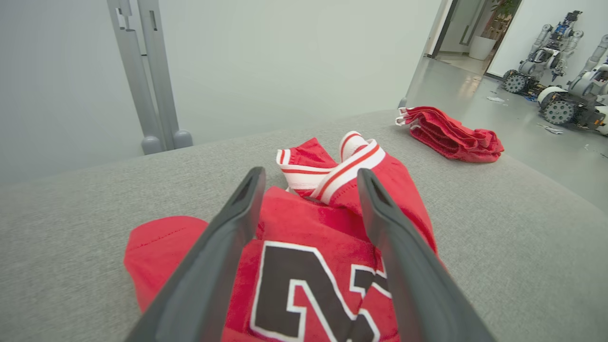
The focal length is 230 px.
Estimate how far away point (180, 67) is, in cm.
50.6
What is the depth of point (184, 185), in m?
0.24
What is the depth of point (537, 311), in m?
0.19
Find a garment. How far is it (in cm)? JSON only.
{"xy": [463, 144], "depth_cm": 35.2}
